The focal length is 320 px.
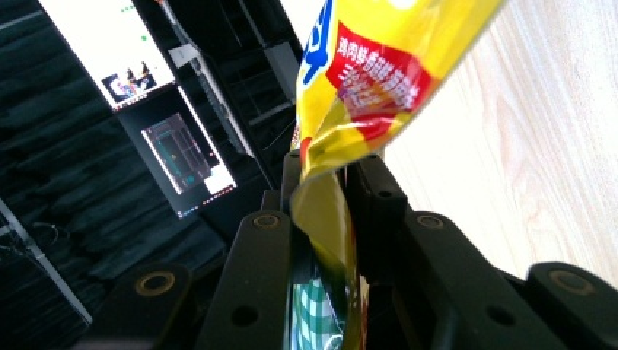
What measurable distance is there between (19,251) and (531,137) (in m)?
2.468

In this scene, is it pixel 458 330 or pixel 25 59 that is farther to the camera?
pixel 25 59

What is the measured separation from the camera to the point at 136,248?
6.463ft

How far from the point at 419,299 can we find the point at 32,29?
241.7 cm

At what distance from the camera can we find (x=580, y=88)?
0.635 ft

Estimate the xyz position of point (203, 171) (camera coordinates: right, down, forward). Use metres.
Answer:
(-0.553, -0.016, 1.679)

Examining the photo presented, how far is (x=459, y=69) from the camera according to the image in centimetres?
27.1

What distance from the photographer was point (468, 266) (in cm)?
6.1

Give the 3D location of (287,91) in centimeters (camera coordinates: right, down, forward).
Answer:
(-10.5, -45.1, 171.1)

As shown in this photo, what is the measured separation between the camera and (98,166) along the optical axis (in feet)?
6.128

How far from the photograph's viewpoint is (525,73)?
8.67 inches

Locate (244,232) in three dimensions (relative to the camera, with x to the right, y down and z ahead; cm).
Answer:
(-1.5, 1.3, 7.3)

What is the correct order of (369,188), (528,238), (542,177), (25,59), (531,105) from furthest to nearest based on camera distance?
(25,59), (528,238), (542,177), (531,105), (369,188)

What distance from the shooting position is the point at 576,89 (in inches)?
7.74

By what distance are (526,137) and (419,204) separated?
9.19 inches

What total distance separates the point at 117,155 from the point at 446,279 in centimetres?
216.3

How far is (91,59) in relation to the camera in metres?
1.446

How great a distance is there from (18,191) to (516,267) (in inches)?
93.91

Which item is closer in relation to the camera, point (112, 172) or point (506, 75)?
point (506, 75)

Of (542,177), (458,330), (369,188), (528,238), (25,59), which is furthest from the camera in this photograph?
(25,59)

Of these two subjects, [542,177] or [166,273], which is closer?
[166,273]

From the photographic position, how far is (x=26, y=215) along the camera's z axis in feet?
5.968

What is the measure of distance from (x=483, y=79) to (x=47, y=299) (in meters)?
2.491
